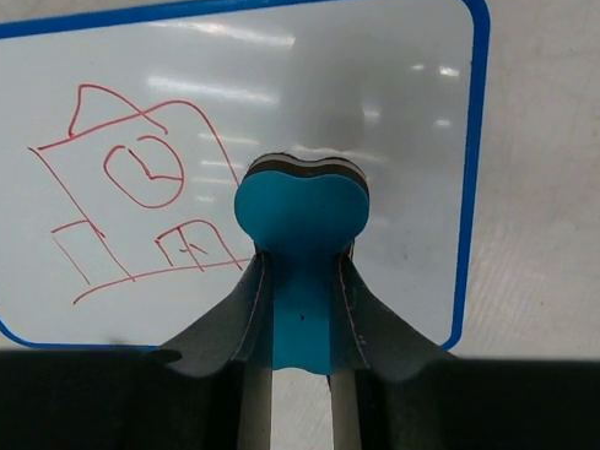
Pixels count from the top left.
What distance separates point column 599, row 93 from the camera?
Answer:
28.8 centimeters.
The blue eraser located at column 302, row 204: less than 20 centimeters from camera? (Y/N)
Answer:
Y.
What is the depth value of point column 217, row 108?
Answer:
20.4 centimeters.
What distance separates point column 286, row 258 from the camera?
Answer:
14.3 centimeters.
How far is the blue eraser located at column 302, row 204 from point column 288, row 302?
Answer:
3.1 centimeters.
